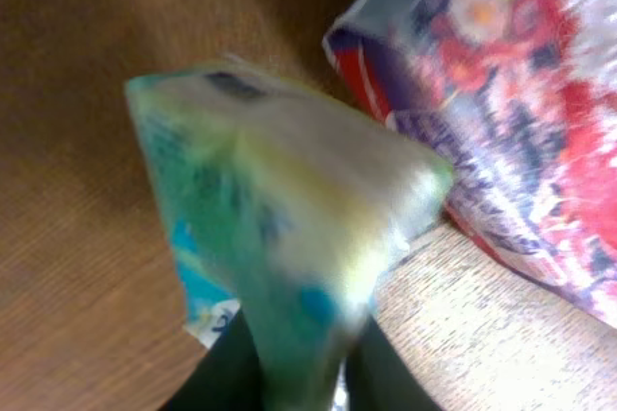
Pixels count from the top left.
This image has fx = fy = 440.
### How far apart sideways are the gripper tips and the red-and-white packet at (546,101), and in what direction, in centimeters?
Should be 6.4 cm right.

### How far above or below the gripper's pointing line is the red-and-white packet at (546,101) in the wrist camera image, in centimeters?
Moving 4.0 cm up aligns it.

